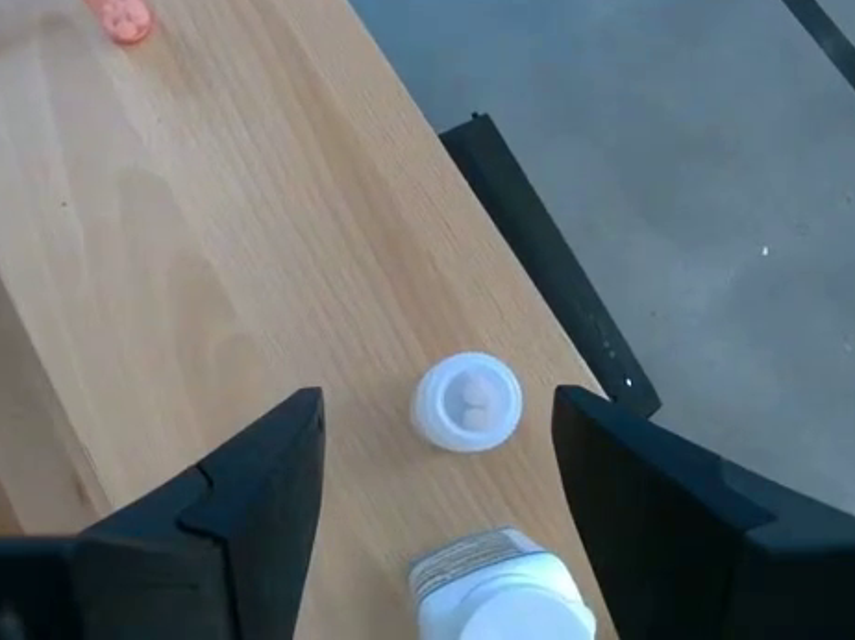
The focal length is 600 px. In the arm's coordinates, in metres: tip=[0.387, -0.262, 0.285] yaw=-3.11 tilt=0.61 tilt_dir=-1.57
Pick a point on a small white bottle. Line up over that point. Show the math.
Small white bottle: at (470, 400)
Going straight down, the gripper lands at: (410, 441)
Offset right in the picture ≈ 0.016 m
Offset up in the picture ≈ 0.010 m
Picture right, in the arm's axes = (cos(yaw), sin(yaw)) = (cos(-3.11), sin(-3.11)) = (-1.000, -0.032)
Picture up, in the arm's axes = (-sin(yaw), cos(yaw)) = (0.032, -1.000)
Move = offset right × picture right + offset up × picture up = 0.016 × (-1.000, -0.032) + 0.010 × (0.032, -1.000) = (-0.016, -0.011) m
Target = tip + move = (0.387, -0.262) + (-0.016, -0.011) = (0.371, -0.273) m
Length of the move = √((-0.016)² + (-0.011)²) = 0.019 m
Already lined up (within 0.02 m)? 0.019 < 0.02, so yes
